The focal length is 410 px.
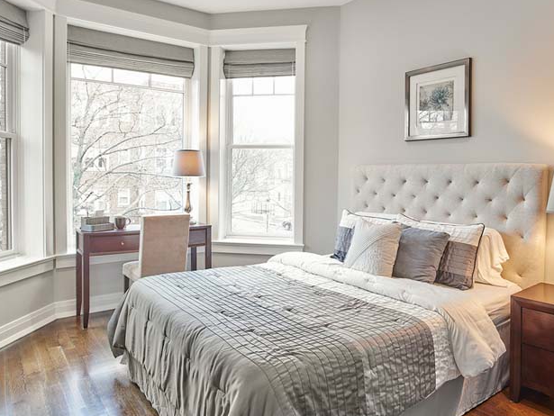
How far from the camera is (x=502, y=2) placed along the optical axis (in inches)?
105

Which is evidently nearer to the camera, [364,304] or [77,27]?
[364,304]

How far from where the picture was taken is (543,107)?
2.52 m

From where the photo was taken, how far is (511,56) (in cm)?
265

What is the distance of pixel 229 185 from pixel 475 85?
2492mm

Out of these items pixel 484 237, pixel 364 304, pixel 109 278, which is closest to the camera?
pixel 364 304

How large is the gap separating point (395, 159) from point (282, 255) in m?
1.24

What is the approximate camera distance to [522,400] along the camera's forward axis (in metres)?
2.29

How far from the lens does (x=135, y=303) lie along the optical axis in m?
2.40

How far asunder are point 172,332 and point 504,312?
1834mm

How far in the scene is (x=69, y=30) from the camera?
3.67 metres

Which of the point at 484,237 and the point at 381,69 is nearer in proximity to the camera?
the point at 484,237

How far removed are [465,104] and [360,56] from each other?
1181mm

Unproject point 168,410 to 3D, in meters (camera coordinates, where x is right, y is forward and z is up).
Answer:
(-0.51, 2.00, -0.96)

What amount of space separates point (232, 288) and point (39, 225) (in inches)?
82.2

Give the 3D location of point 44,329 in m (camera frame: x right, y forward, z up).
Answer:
(-1.87, 3.42, -0.98)

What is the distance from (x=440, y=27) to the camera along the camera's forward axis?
306 cm

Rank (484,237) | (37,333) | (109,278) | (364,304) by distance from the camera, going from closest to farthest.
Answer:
(364,304)
(484,237)
(37,333)
(109,278)

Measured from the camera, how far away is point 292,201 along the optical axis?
4204 millimetres

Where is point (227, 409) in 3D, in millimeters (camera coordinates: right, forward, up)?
(-168, 1433, -686)

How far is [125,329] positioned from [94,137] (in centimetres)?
219

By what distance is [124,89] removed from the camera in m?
4.06

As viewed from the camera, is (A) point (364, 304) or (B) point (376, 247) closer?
(A) point (364, 304)
